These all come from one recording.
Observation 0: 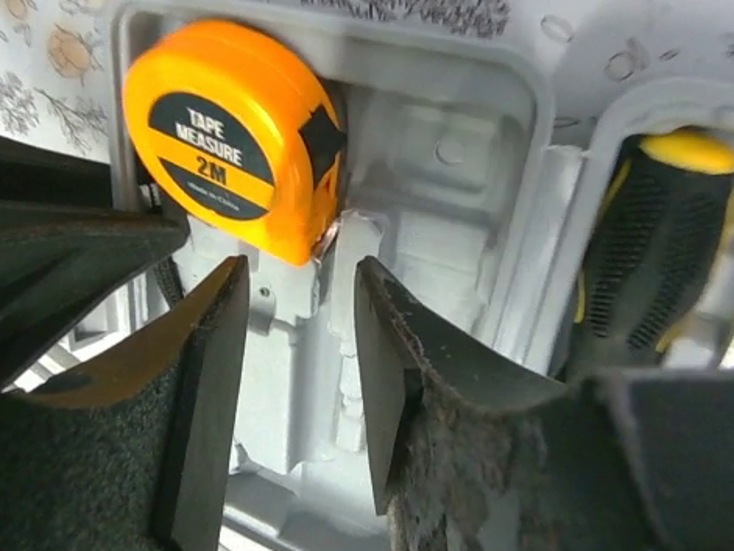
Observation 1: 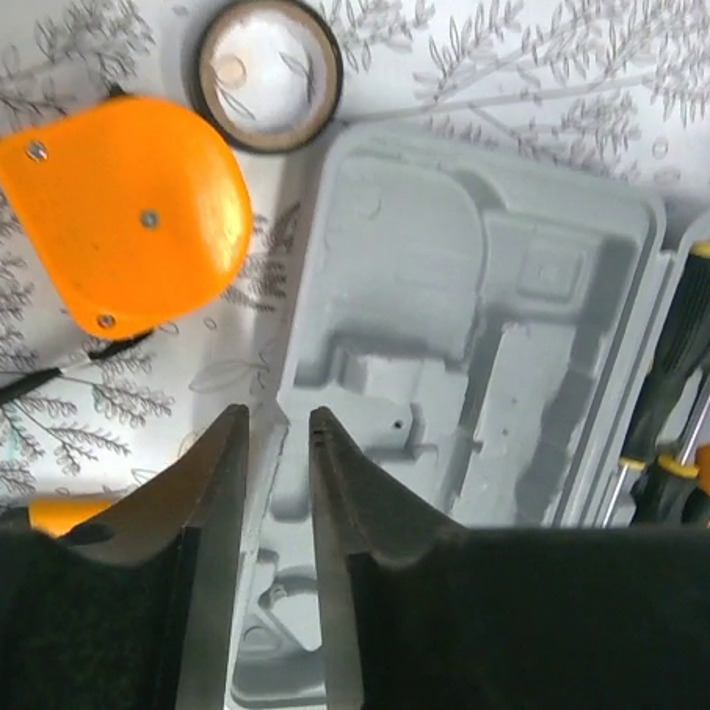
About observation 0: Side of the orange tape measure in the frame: left.
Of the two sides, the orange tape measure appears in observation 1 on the left.
